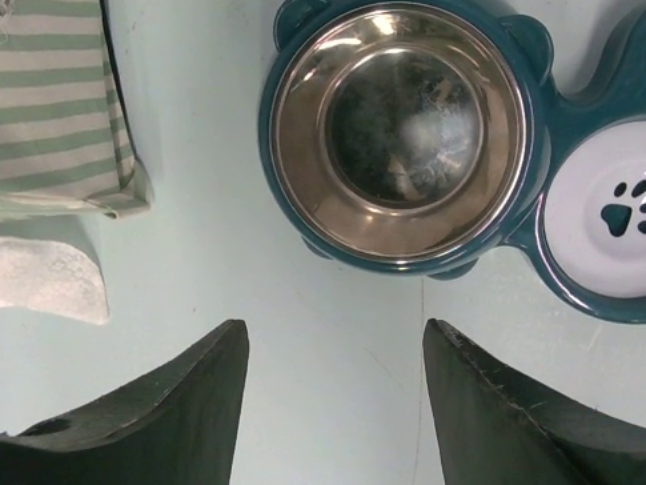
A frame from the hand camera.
am i right that the surface at (562, 19) is further from camera than the surface at (105, 313)
True or false?
false
Give me the range from the camera to the surface at (546, 408). (Unit: mm) Digits only.
79
At what distance from the camera does the surface at (560, 355) appear in mm? Digits only.
308
How far from the surface at (546, 408) is the surface at (569, 29) in mm? Digits only.
258
How far into the scene is the surface at (148, 345), counting from the camera in mm? Digits only.
376
What's the straight distance from the surface at (105, 313) over to the surface at (562, 19) in mm? Digits only.
345
